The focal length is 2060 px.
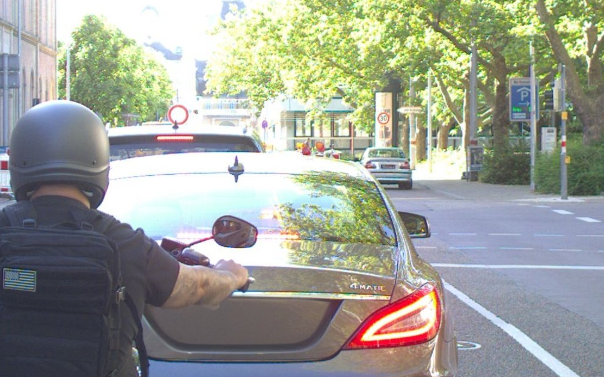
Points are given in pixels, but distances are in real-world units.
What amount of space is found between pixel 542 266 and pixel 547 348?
999cm

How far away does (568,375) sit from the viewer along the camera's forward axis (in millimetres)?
13399

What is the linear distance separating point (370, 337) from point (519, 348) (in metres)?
7.25

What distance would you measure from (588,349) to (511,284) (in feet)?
23.1

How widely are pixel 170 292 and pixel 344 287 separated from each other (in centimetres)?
291

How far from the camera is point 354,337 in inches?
311

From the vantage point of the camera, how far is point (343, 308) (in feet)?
26.4

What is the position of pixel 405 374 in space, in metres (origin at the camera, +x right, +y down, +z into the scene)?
(0.40, 0.71, 7.98)

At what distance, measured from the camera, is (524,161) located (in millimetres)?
71573

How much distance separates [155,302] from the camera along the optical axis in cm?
511

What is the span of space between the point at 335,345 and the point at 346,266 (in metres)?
0.35

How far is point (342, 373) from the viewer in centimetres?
796

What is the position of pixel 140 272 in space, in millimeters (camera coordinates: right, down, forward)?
(-400, 205, 5088)

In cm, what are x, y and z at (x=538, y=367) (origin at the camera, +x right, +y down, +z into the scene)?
(158, 119, 1380)

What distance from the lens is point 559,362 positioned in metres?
14.1

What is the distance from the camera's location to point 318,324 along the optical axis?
8.01 m

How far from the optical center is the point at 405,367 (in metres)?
7.98
